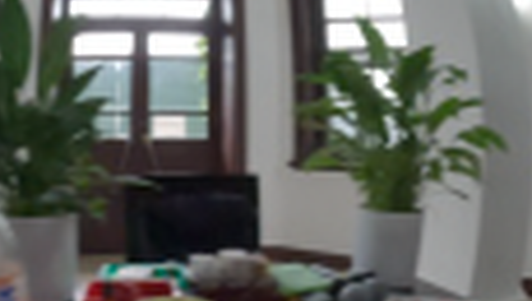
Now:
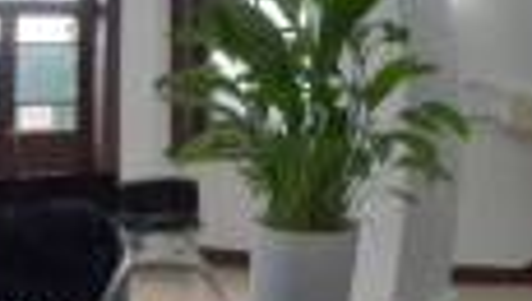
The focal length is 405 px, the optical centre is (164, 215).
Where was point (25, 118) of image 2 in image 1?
[159, 126]
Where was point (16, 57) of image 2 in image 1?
[149, 70]
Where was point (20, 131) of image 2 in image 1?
[155, 138]
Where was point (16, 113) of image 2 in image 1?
[150, 122]
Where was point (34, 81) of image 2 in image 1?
[167, 92]
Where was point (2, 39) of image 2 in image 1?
[136, 53]
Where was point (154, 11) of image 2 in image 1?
[279, 29]
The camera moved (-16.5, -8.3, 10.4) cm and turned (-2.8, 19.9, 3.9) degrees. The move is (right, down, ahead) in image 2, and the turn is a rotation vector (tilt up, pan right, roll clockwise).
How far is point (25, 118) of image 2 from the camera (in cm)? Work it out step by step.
Same point in image 1: (159, 126)
Lens distortion: too large to triangulate
Depth ≈ 326.7 cm
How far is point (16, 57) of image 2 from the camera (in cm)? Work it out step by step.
Same point in image 1: (149, 70)
Lens distortion: too large to triangulate
Depth ≈ 314.6 cm
